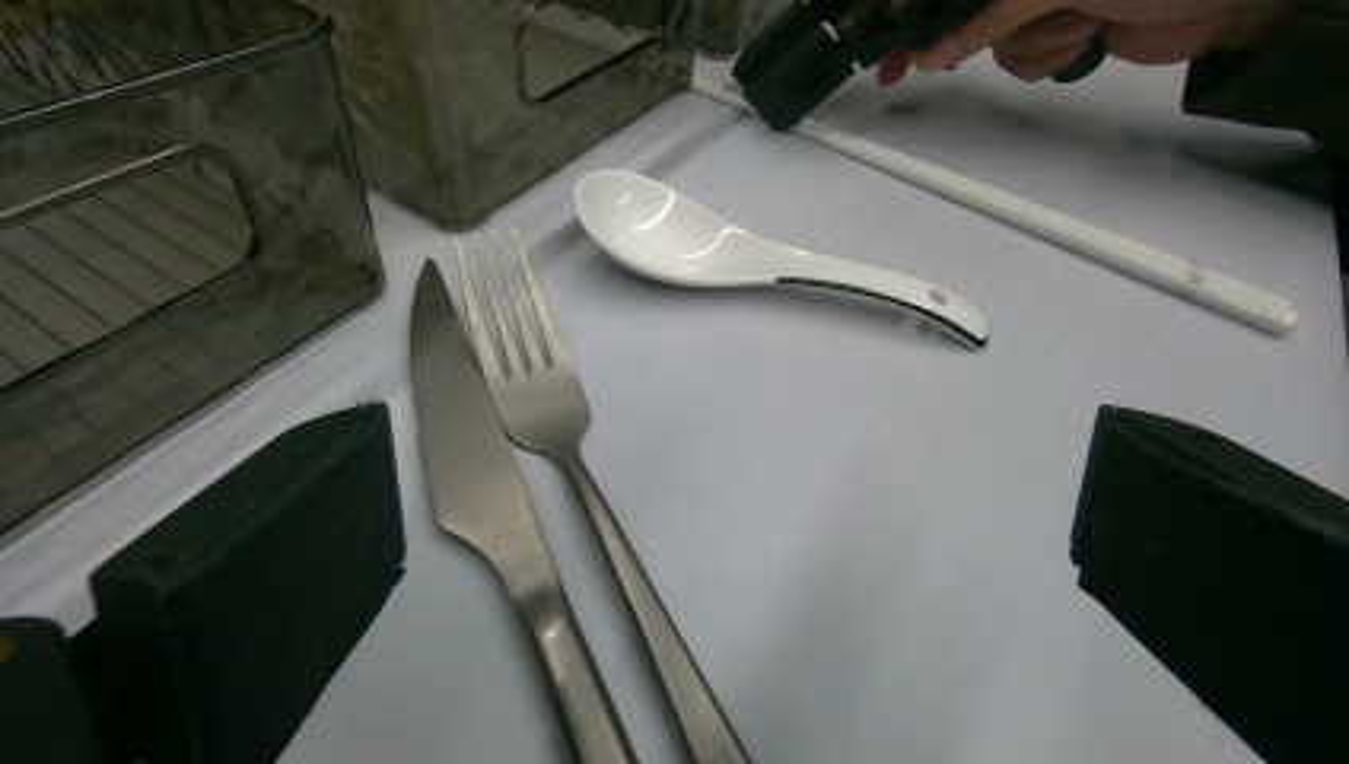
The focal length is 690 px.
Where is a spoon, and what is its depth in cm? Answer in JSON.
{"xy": [663, 233], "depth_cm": 22.4}
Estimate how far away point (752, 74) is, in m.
0.295
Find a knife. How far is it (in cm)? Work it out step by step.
Position in the image: (478, 501)
Edges: (463, 538), (533, 509)
Size in the image = sqrt((533 - 463)**2 + (538 - 509)**2) = 76 px
Actual size ~ 1.7 cm
Depth = focal length * actual size / size in the image = 690 * 1.7 / 76 = 15.4 cm
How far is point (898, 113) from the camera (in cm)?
31.6
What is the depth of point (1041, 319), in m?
0.229
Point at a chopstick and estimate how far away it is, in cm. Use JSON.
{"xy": [1169, 272], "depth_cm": 24.8}
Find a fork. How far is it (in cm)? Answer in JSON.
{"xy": [532, 374], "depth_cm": 19.0}
